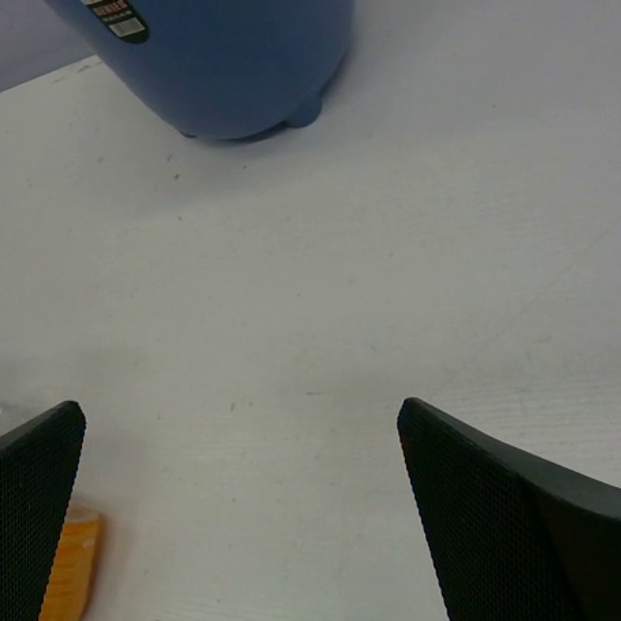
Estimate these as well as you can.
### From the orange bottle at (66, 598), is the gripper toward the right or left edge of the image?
right

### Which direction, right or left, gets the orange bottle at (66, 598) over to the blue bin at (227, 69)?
right

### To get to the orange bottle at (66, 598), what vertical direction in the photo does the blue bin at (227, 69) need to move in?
down

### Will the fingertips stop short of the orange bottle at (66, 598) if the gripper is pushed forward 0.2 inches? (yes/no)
yes

